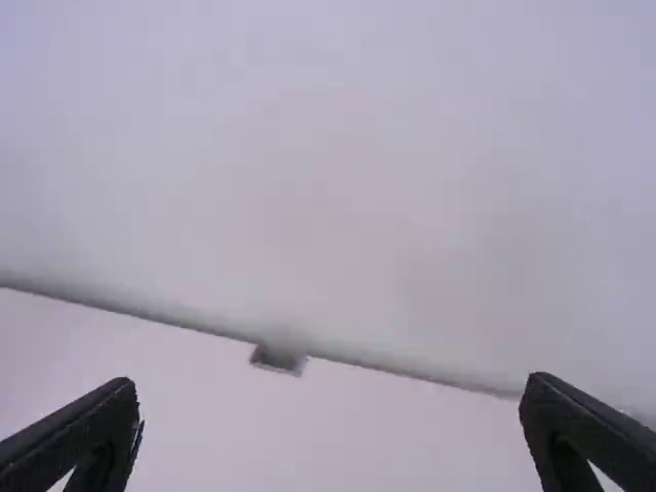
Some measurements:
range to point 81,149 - 406 millimeters
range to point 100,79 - 349 millimeters
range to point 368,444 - 408 millimeters
